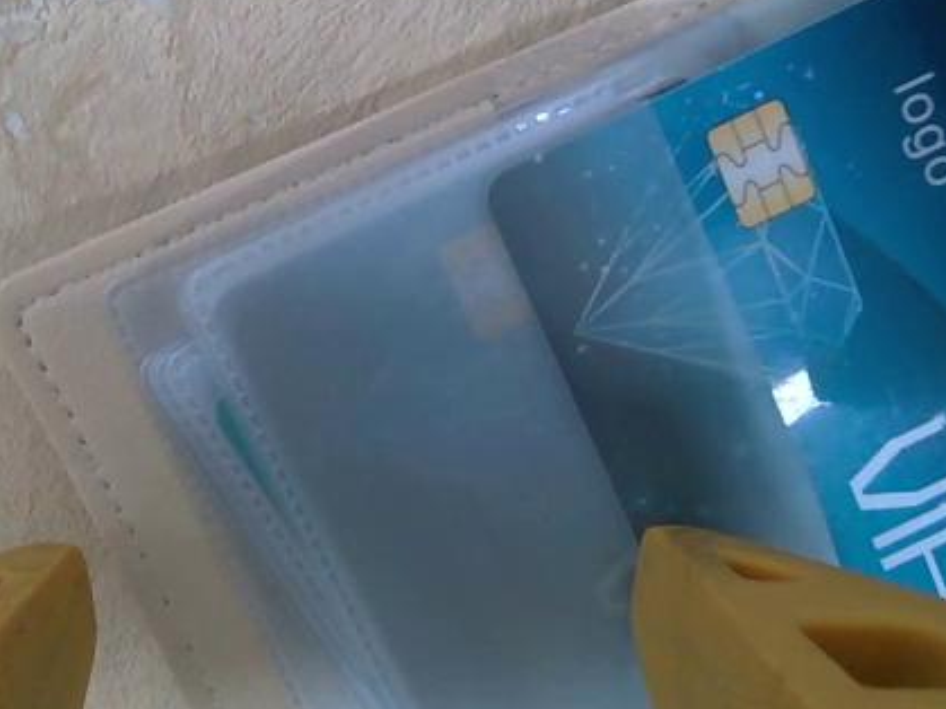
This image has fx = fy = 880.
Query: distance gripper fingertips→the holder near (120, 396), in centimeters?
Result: Around 3.3 centimeters to the holder near (120, 396).
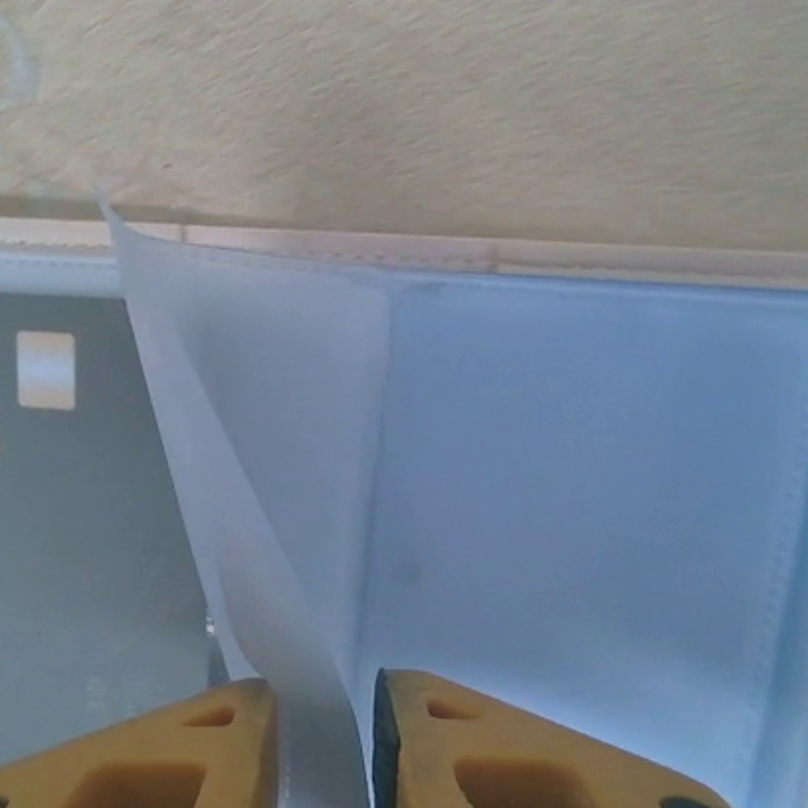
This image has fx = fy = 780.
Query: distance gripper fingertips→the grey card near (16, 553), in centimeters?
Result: Around 5.8 centimeters to the grey card near (16, 553).
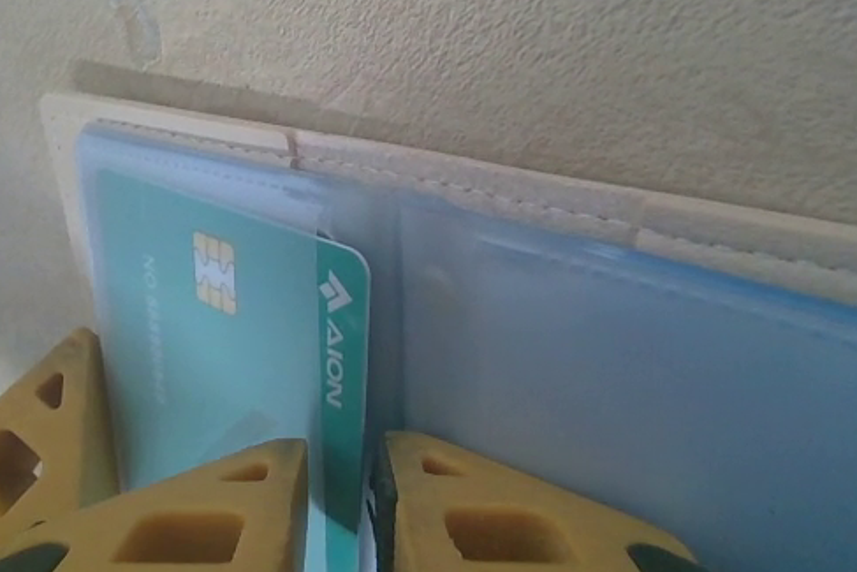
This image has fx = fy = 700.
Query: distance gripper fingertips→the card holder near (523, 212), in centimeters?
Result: Around 4.3 centimeters to the card holder near (523, 212).
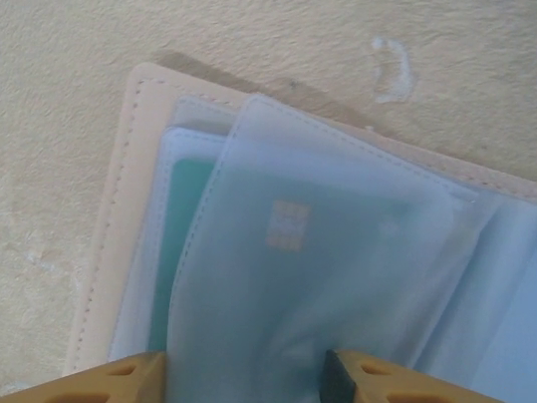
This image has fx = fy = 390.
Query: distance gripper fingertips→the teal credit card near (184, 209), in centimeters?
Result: Around 4.1 centimeters to the teal credit card near (184, 209).
